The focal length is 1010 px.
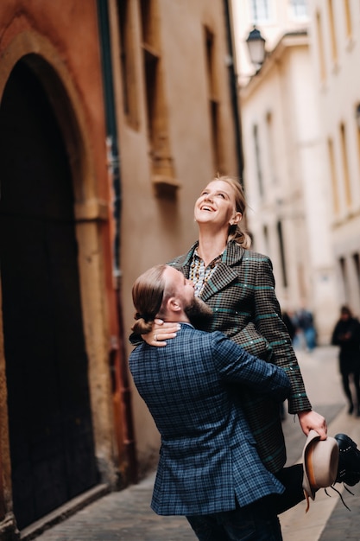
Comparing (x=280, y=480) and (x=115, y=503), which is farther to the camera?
(x=115, y=503)

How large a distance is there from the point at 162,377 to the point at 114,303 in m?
5.47

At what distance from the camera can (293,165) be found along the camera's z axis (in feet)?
127

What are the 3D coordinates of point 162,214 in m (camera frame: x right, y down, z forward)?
(-0.20, -0.64, 11.70)

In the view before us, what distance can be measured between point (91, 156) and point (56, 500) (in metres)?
3.05

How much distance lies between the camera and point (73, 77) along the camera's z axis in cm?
886

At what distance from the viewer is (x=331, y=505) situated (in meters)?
7.40

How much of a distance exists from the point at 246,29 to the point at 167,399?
42120mm

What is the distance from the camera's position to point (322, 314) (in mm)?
34938

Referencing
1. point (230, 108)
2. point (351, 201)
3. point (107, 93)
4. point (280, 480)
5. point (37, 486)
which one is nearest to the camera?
point (280, 480)

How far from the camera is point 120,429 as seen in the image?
30.6ft

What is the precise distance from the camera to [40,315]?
786 cm

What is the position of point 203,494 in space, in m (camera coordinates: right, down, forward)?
(0.09, 0.87, 3.92)

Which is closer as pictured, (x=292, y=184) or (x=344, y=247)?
(x=344, y=247)

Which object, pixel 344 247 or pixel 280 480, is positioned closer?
pixel 280 480

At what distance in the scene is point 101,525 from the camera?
747 cm

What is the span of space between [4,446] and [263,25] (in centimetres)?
4051

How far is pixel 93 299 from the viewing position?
9.00m

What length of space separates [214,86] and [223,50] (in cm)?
92

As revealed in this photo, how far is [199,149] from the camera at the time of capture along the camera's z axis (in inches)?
541

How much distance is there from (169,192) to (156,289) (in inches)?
318

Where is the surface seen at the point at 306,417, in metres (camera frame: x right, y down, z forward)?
(0.50, 0.59, 4.06)

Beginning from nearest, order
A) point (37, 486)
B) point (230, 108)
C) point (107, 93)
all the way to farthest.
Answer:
1. point (37, 486)
2. point (107, 93)
3. point (230, 108)
